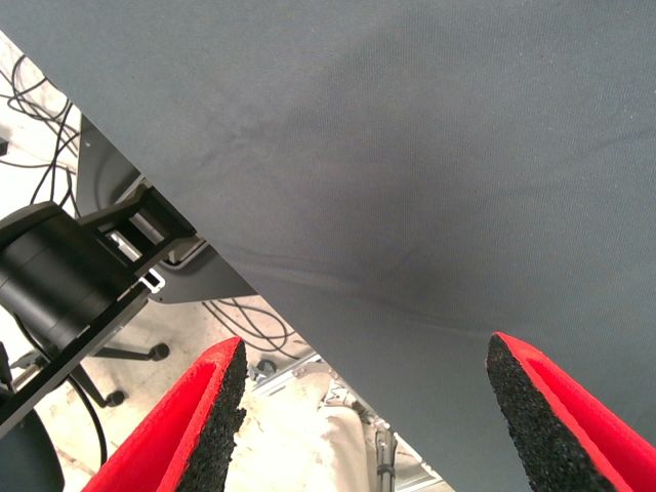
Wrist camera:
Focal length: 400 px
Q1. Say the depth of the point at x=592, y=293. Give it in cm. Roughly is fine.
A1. It's about 23 cm away.

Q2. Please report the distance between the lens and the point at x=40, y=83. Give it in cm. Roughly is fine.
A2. Roughly 110 cm.

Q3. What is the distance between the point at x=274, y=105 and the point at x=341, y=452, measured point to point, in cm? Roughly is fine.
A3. Close to 122 cm.

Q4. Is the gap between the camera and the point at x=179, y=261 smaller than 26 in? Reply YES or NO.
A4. NO

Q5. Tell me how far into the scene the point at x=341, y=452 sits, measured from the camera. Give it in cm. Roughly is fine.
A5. The point at x=341, y=452 sits about 121 cm away.

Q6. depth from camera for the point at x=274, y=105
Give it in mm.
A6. The depth is 203 mm.

